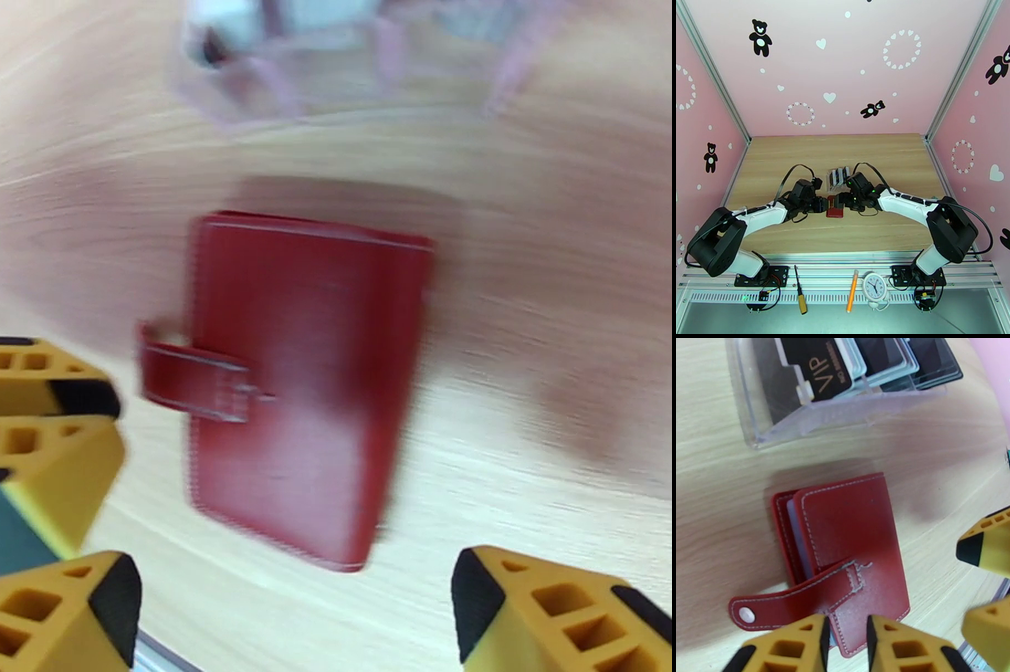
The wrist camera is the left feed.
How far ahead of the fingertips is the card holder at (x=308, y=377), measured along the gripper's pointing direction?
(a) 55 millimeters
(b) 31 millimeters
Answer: (a) 55 millimeters
